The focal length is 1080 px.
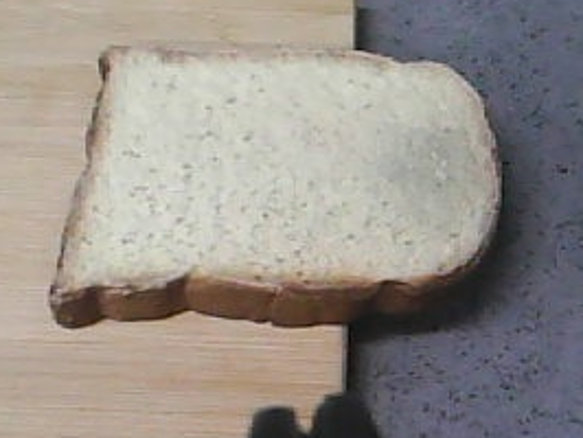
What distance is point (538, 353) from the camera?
1.135 feet

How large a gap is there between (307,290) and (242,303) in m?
0.02

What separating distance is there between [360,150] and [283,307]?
63 millimetres

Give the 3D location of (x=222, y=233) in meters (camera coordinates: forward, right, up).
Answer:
(0.338, -0.022, -0.004)

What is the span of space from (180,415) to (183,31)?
0.17 metres

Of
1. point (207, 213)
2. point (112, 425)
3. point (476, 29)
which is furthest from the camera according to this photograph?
point (476, 29)

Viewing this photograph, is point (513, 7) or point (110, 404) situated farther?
point (513, 7)

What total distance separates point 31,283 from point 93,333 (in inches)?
1.15

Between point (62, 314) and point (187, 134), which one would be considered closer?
point (62, 314)

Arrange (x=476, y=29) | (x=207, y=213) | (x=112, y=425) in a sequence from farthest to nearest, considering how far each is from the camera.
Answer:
(x=476, y=29)
(x=207, y=213)
(x=112, y=425)

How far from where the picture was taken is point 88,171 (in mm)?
355

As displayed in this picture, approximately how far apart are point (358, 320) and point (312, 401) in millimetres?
44

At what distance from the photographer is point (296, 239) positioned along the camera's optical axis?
33.6cm

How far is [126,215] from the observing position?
34.3 cm

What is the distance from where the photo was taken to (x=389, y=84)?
377 mm

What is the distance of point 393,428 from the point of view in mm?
331

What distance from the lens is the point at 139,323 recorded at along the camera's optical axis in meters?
0.34

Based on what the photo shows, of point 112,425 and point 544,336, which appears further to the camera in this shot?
point 544,336

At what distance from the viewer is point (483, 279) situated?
0.36 m

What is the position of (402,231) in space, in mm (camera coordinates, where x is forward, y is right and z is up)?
(337, 35, -4)

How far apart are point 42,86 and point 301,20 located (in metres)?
0.10

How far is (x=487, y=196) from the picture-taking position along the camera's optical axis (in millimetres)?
346

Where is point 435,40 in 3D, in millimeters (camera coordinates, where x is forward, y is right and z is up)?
(440, 59, 73)
